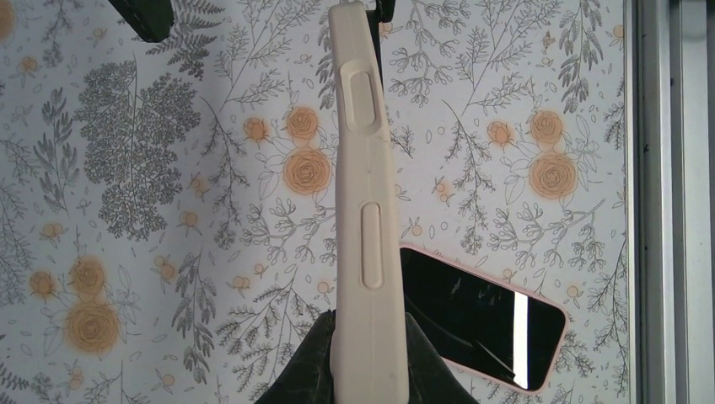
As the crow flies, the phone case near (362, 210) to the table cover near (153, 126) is 0.297 m.
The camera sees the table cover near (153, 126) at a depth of 0.306 m.
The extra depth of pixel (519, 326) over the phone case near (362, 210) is 0.209 m.
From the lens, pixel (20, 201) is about 0.305 m away.
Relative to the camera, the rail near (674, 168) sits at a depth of 0.297 m.
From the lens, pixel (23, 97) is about 0.309 m away.
